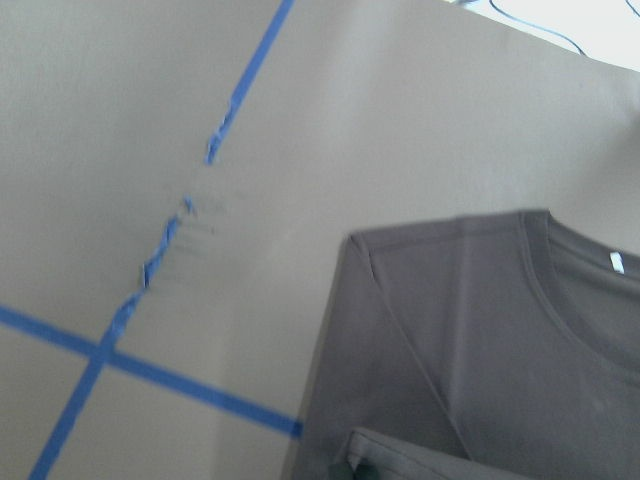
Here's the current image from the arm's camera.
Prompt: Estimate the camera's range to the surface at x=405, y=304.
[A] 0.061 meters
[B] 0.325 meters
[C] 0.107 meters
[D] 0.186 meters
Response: [B] 0.325 meters

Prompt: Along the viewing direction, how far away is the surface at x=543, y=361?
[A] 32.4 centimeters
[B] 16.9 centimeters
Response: [A] 32.4 centimeters

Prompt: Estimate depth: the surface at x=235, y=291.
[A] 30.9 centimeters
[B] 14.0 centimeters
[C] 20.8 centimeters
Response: [A] 30.9 centimeters

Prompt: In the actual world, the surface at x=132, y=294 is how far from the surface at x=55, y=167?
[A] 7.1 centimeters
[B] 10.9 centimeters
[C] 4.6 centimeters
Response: [B] 10.9 centimeters

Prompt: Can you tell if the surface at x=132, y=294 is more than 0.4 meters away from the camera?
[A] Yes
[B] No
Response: [B] No

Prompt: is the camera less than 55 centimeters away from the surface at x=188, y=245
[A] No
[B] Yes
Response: [B] Yes

